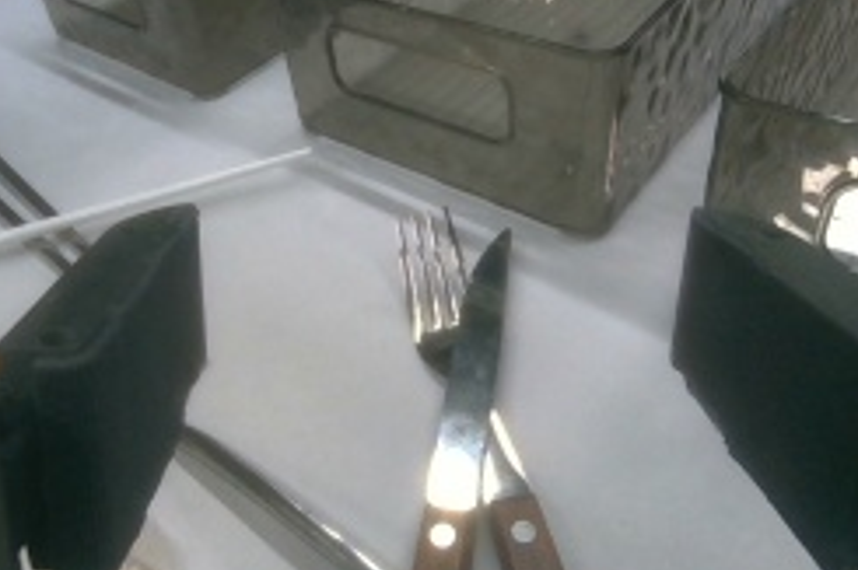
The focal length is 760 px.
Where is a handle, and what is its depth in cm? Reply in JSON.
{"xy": [446, 533], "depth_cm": 18.6}
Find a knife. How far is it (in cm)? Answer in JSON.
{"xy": [457, 466], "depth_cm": 20.2}
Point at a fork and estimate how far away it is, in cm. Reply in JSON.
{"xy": [436, 278], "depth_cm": 26.8}
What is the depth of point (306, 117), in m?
0.341
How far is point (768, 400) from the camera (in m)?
0.082
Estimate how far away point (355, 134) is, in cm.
32.6
